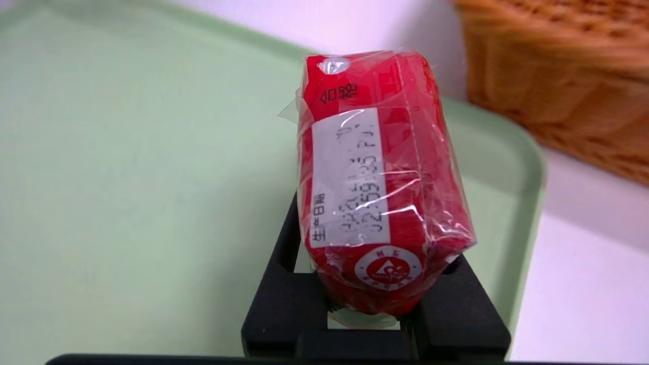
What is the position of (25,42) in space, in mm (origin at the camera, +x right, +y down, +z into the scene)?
(-229, -108, 248)

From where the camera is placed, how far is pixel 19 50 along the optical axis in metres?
0.243

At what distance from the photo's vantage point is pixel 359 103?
7.0 centimetres

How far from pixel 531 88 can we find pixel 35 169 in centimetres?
26.8

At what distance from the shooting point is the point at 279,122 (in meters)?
0.207

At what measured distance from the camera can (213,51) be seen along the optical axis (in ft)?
0.797

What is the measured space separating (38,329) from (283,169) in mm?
133

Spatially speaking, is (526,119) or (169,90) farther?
(169,90)

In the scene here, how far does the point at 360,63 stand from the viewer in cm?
7.5

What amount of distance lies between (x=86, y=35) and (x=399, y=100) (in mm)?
290

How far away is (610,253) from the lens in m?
0.165

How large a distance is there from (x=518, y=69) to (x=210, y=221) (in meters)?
0.164

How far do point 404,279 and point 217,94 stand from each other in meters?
0.196

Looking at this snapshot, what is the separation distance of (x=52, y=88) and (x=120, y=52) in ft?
0.168

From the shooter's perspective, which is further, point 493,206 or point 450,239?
point 493,206

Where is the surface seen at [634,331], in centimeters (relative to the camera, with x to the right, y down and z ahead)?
(13.8, 6.6, 14.7)

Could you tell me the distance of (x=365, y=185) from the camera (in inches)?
2.44

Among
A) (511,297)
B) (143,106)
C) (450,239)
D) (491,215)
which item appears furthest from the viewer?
(143,106)

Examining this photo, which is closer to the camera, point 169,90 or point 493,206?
point 493,206

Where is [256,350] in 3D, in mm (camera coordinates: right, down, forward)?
(-15, 36, 71)

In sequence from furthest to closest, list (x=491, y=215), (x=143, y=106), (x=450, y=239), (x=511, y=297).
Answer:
(x=143, y=106) → (x=491, y=215) → (x=511, y=297) → (x=450, y=239)

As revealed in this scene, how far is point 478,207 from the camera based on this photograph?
0.176m

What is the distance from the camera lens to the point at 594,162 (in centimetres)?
18.4
